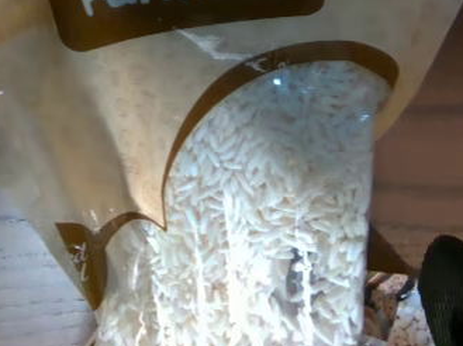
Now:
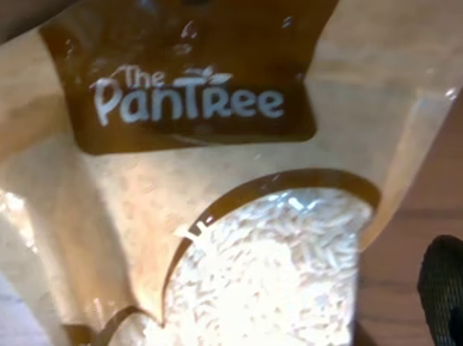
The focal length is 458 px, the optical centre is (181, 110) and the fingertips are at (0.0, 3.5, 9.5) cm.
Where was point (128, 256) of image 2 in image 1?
[124, 158]
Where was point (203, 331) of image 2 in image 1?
[207, 229]
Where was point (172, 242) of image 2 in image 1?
[168, 135]
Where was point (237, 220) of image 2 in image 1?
[237, 103]
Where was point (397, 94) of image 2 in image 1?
out of view
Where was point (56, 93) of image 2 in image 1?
out of view
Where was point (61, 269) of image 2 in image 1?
[49, 165]
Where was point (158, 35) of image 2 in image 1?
out of view
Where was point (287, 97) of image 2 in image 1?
out of view
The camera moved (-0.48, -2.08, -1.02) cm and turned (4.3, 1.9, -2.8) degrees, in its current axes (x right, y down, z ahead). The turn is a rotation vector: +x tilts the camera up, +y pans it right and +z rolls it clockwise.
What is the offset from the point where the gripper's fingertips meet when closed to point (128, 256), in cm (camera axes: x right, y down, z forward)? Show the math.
Match in image 1: (124, 158)
Lens distortion: small
With the camera's turn undone = (124, 158) rotated by (-4.3, -1.9, 2.8) degrees = (105, 190)
Parallax in y = 190 - 256 = -66 px
Pixels from centre = 190 - 110 = 80 px
Depth = (focal length * move down - pixels from centre * move ahead) / parallax = (458 * (-2.08) - 80 * (-1.02)) / (-66) = (-952.64 - (-81.6)) / (-66) = -871.04 / (-66) = 13.2 cm
Right of the camera = (x - centre x) * depth / focal length = (128 - 181) * 13.2 / 458 = -1.5 cm
Down from the camera = (y - centre y) * depth / focal length = (256 - 110) * 13.2 / 458 = 4.2 cm
Offset = (right, down, depth) - fingertips = (-1.5, 4.2, 13.2) - (0.0, 3.5, 9.5) = (-1.5, 0.7, 3.7) cm
Between the fingers? no
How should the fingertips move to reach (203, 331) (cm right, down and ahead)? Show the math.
Match in image 1: (207, 229)
Lens distortion: small
With the camera's turn undone = (207, 229) rotated by (-4.3, -1.9, 2.8) degrees = (185, 267)
Parallax in y = 267 - 331 = -64 px
Pixels from centre = 267 - 110 = 157 px
Depth = (focal length * move down - pixels from centre * move ahead) / parallax = (458 * (-2.08) - 157 * (-1.02)) / (-64) = (-952.64 - (-160.14)) / (-64) = -792.5 / (-64) = 12.4 cm
Right of the camera = (x - centre x) * depth / focal length = (203 - 181) * 12.4 / 458 = 0.6 cm
Down from the camera = (y - centre y) * depth / focal length = (331 - 110) * 12.4 / 458 = 6.0 cm
Offset = (right, down, depth) - fingertips = (0.6, 6.0, 12.4) - (0.0, 3.5, 9.5) = (0.6, 2.5, 2.9) cm
Between the fingers? no
